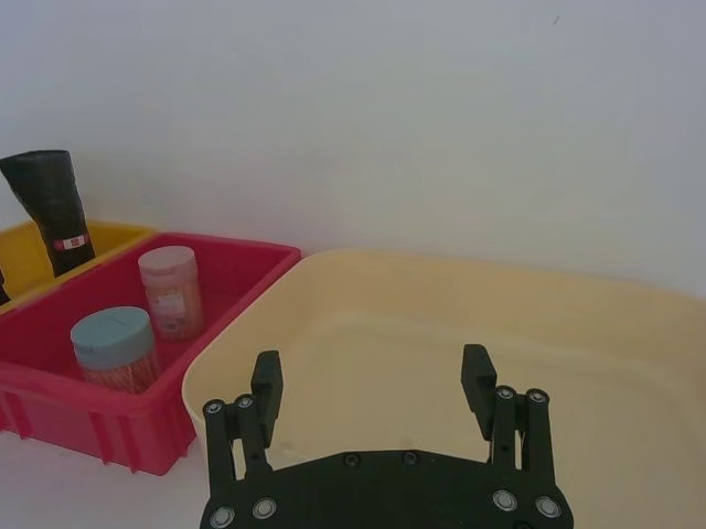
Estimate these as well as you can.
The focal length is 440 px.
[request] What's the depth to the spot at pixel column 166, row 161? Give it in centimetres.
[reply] It's 46.6 cm away.
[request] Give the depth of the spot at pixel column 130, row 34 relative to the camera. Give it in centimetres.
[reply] Depth: 41.7 cm.
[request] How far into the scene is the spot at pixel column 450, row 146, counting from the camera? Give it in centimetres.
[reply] 37.8 cm.
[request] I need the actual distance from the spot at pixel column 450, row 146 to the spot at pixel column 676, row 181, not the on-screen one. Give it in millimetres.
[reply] Roughly 177 mm.
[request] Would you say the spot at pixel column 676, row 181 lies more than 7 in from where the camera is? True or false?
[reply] True
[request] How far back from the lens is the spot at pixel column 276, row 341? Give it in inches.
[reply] I'd say 14.3 in.
